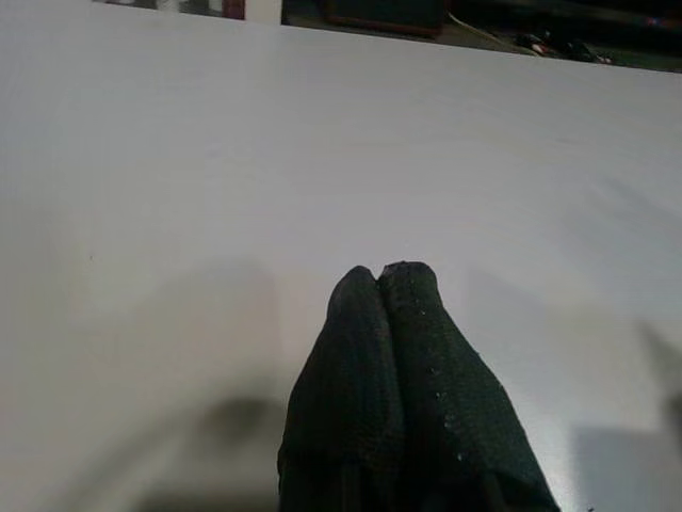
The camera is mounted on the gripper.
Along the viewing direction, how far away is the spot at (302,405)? 6.7 cm
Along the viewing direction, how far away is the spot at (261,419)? 13.9 cm
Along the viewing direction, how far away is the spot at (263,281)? 18.1 cm
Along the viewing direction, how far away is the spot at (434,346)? 6.8 cm
